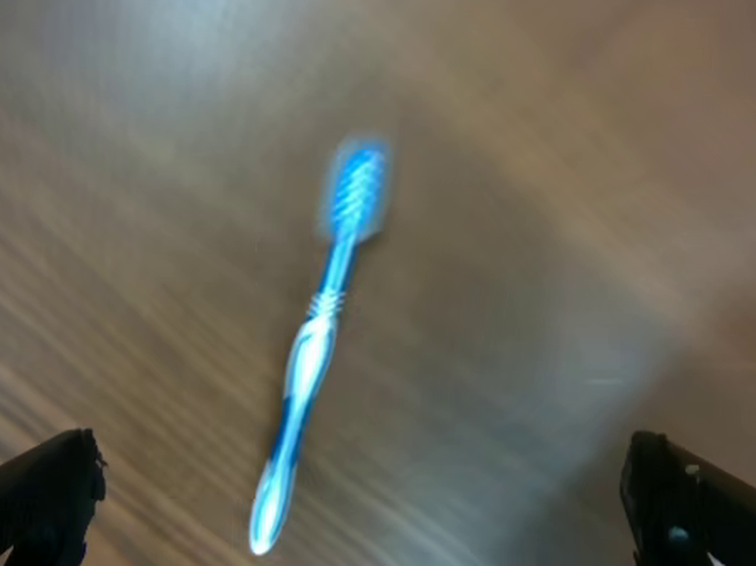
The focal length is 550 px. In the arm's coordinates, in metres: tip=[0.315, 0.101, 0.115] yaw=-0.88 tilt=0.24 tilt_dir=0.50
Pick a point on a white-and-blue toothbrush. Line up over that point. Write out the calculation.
White-and-blue toothbrush: pixel (350, 219)
Going straight down, the gripper lands at: (346, 281)
Gap right in the image ≈ 0.001 m
Gap up in the image ≈ 0.025 m
Image right, in the arm's axes = (cos(yaw), sin(yaw)) = (cos(-0.88), sin(-0.88)) = (0.637, -0.771)
Image up, in the arm's axes = (-sin(yaw), cos(yaw)) = (0.771, 0.637)
Move = gap right × image right + gap up × image up = 0.001 × (0.637, -0.771) + 0.025 × (0.771, 0.637) = (0.020, 0.015) m
Goal = tip + move = (0.315, 0.101) + (0.020, 0.015) = (0.335, 0.116) m
Length of the move = √(0.020² + 0.015²) = 0.025 m
Lined up before moving (within 0.02 m)? 0.025 ≥ 0.02, so no
